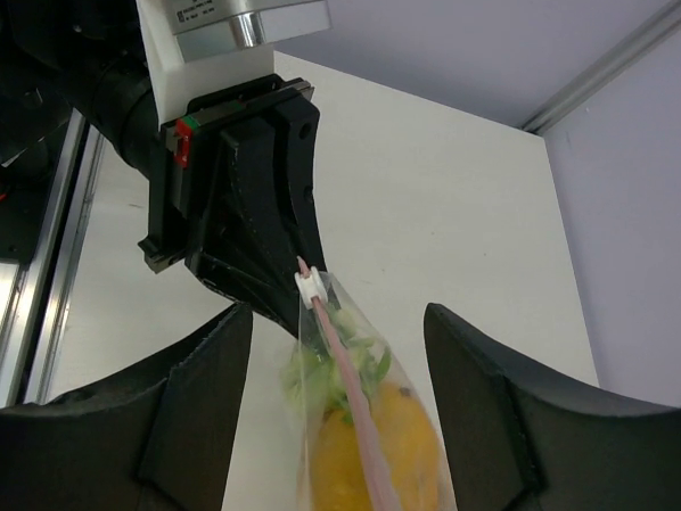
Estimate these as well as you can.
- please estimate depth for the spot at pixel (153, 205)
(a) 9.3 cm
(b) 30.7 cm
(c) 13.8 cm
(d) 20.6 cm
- d
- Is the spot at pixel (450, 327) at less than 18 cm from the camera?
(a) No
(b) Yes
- b
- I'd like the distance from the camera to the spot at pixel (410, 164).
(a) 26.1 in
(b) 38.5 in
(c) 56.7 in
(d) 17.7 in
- a
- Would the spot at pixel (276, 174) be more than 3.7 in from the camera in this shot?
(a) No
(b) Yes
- b
